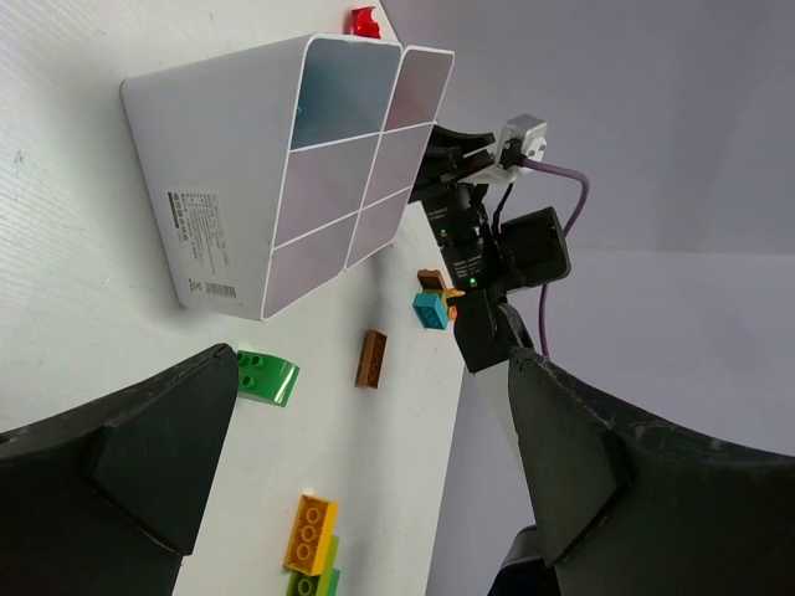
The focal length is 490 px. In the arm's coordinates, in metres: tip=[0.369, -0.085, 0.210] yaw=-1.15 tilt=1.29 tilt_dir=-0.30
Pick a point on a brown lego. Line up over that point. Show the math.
Brown lego: pixel (370, 360)
Where the gripper would land: (3, 323)
Error right in the picture ≈ 0.353 m
Error up in the picture ≈ -0.081 m
Picture right, in the arm's axes = (cos(yaw), sin(yaw)) = (cos(-1.15), sin(-1.15)) = (0.408, -0.913)
Picture up, in the arm's axes = (-sin(yaw), cos(yaw)) = (0.913, 0.408)
Move = error right · picture right + error up · picture up = 0.353 · (0.408, -0.913) + (-0.081) · (0.913, 0.408) = (0.070, -0.355) m
Goal = tip + move = (0.369, -0.085) + (0.070, -0.355) = (0.439, -0.440) m
Distance to move = √(0.070² + (-0.355)²) = 0.362 m
Lined up before the move (within 0.02 m)? 0.362 ≥ 0.02, so no
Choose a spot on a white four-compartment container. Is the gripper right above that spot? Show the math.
White four-compartment container: pixel (280, 149)
Where the gripper would land: (3, 323)
Error right in the picture ≈ 0.062 m
Error up in the picture ≈ 0.083 m
Picture right, in the arm's axes = (cos(yaw), sin(yaw)) = (cos(-1.15), sin(-1.15)) = (0.408, -0.913)
Picture up, in the arm's axes = (-sin(yaw), cos(yaw)) = (0.913, 0.408)
Move = error right · picture right + error up · picture up = 0.062 · (0.408, -0.913) + 0.083 · (0.913, 0.408) = (0.101, -0.023) m
Goal = tip + move = (0.369, -0.085) + (0.101, -0.023) = (0.470, -0.108) m
Distance to move = √(0.101² + (-0.023)²) = 0.104 m
Lined up (within 0.02 m)? 0.104 ≥ 0.02, so no
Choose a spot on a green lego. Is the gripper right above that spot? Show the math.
Green lego: pixel (266, 378)
Where the gripper would land: (3, 323)
Error right in the picture ≈ 0.148 m
Error up in the picture ≈ -0.054 m
Picture right, in the arm's axes = (cos(yaw), sin(yaw)) = (cos(-1.15), sin(-1.15)) = (0.408, -0.913)
Picture up, in the arm's axes = (-sin(yaw), cos(yaw)) = (0.913, 0.408)
Move = error right · picture right + error up · picture up = 0.148 · (0.408, -0.913) + (-0.054) · (0.913, 0.408) = (0.011, -0.157) m
Goal = tip + move = (0.369, -0.085) + (0.011, -0.157) = (0.380, -0.242) m
Distance to move = √(0.011² + (-0.157)²) = 0.157 m
Lined up (within 0.02 m)? 0.157 ≥ 0.02, so no
